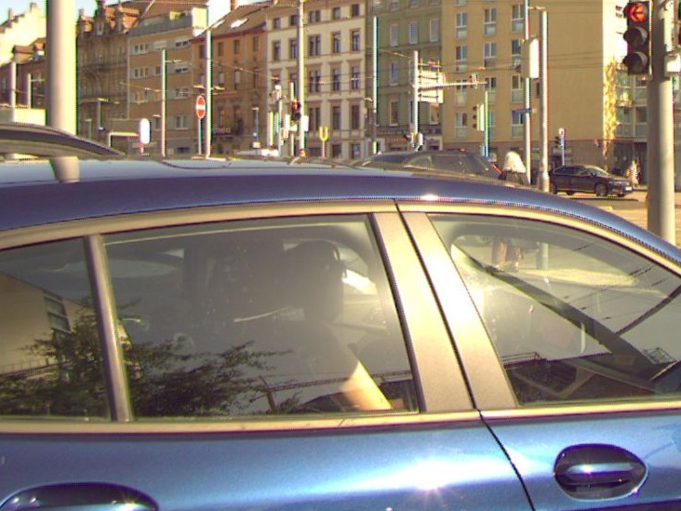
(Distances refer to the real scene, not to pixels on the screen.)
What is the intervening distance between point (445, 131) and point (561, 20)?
14010 millimetres

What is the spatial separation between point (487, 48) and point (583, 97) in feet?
33.0

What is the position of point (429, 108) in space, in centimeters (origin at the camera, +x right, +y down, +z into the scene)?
(780, -1226, 7854)

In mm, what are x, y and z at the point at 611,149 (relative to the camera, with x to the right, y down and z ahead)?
(20577, -7639, 67619)

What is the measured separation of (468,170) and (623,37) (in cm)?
843

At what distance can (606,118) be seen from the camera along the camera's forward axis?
2620 inches

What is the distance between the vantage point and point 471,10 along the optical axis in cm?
7347

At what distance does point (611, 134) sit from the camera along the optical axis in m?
67.7

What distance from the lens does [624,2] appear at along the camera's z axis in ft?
32.4

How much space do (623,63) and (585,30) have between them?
59627mm

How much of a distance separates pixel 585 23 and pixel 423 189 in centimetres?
6855

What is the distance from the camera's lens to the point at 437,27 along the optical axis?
76341mm

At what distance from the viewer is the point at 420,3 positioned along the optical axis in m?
77.5

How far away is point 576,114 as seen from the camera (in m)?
67.1

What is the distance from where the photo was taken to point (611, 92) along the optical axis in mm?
67017

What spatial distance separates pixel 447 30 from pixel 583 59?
13.6 metres

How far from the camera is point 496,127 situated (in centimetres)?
7256

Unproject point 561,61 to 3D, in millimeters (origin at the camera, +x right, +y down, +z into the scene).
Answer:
(16870, -14069, 67624)
